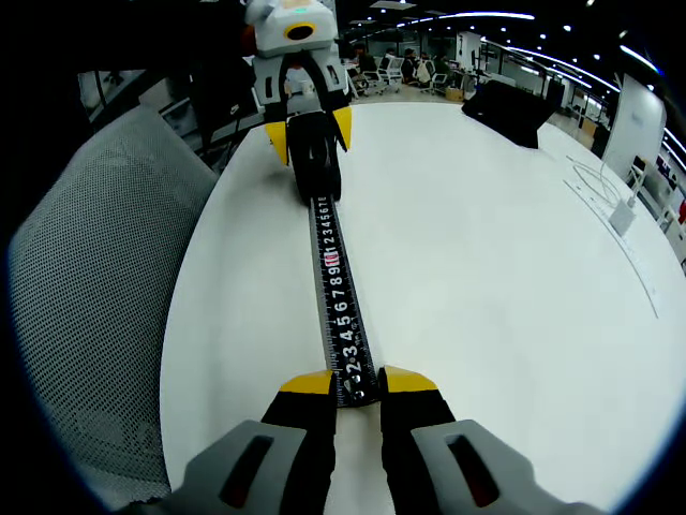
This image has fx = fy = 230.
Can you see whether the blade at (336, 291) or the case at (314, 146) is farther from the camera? The case.
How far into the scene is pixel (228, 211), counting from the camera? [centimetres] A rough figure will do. 24 centimetres.
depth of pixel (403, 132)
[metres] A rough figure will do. 0.35 metres.
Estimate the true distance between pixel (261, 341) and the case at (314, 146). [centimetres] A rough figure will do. 17 centimetres.
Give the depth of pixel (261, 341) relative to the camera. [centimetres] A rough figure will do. 14 centimetres.
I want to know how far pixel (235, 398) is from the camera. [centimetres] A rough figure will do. 12 centimetres.
